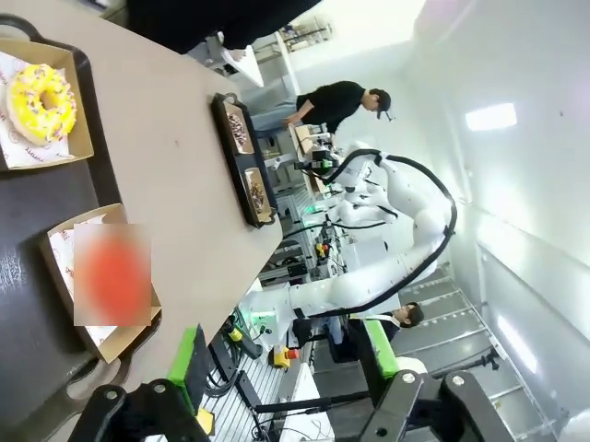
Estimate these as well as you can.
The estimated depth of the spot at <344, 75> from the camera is 164.9 inches.
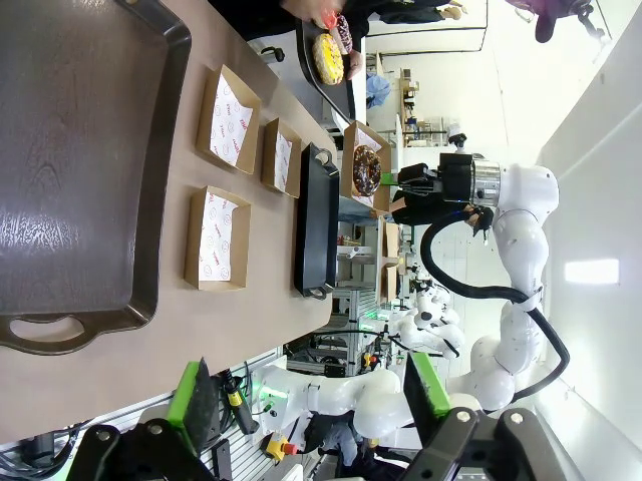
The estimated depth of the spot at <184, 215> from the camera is 18.8 inches.
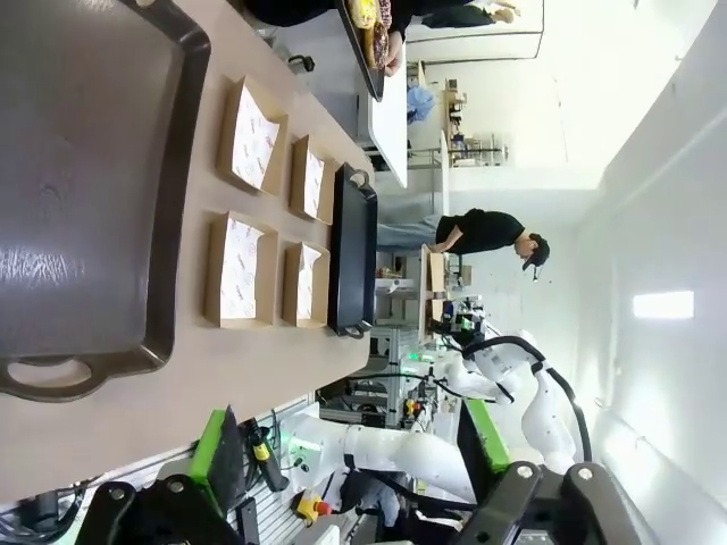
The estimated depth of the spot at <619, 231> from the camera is 124.1 inches.
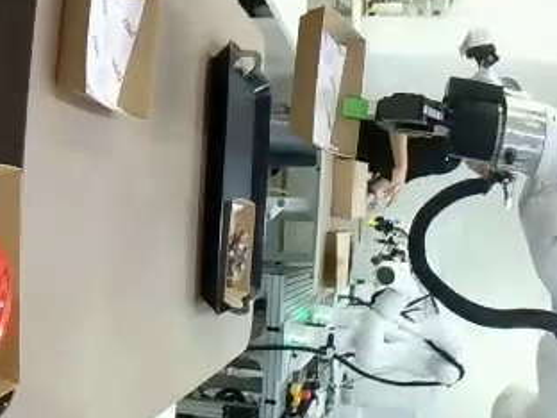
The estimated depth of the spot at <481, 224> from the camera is 188.4 inches.
